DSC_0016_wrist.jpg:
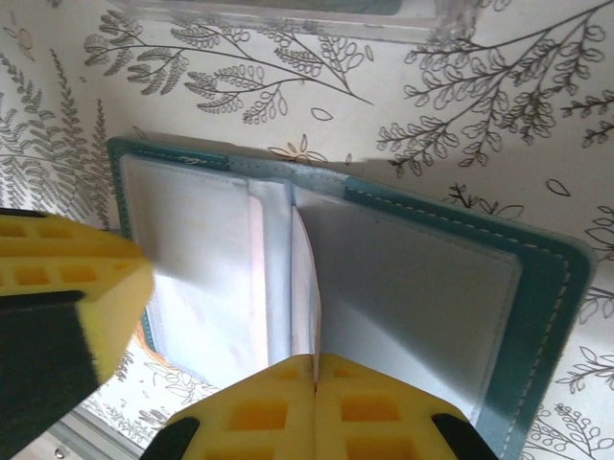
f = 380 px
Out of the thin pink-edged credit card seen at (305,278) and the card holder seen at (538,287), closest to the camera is the card holder.
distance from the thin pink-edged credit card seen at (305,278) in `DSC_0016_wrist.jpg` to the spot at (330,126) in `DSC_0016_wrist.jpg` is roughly 0.048 metres
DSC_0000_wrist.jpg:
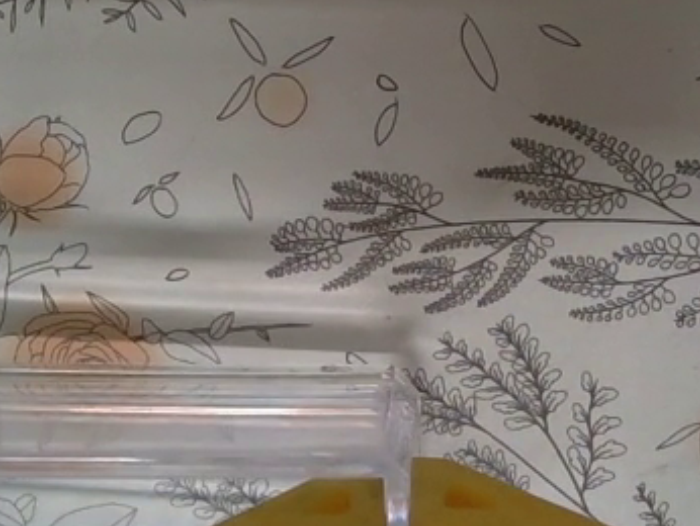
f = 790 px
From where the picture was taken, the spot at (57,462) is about 0.153 metres away.
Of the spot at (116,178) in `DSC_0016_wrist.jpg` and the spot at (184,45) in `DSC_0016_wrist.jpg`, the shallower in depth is the spot at (184,45) in `DSC_0016_wrist.jpg`.
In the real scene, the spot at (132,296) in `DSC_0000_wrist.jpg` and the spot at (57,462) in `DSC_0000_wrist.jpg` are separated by 0.035 metres, point to point.
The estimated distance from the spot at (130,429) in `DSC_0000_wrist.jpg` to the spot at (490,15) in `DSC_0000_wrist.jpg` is 0.099 metres.
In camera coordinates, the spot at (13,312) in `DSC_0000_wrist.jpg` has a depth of 0.152 metres.
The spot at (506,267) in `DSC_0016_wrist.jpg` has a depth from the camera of 0.093 metres.
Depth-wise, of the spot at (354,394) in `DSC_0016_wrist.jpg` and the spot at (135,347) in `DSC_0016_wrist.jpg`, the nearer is the spot at (354,394) in `DSC_0016_wrist.jpg`.
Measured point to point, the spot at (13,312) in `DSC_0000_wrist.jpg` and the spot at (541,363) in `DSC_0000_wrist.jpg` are 0.099 metres apart.
